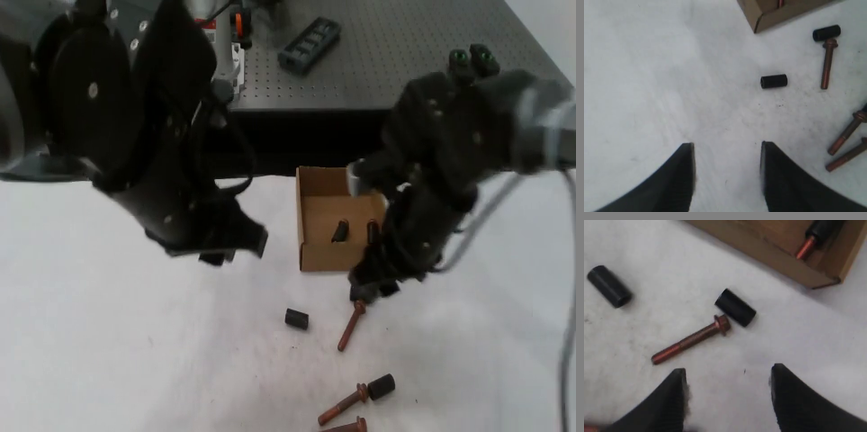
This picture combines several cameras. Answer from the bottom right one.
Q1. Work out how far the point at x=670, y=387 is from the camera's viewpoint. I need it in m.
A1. Close to 0.094 metres.

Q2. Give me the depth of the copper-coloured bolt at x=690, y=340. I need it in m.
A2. It's 0.184 metres away.

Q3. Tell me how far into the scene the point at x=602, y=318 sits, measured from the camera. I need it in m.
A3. 0.188 metres, roughly.

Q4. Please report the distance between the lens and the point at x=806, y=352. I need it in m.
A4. Looks like 0.195 metres.

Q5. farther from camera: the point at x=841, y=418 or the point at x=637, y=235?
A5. the point at x=637, y=235

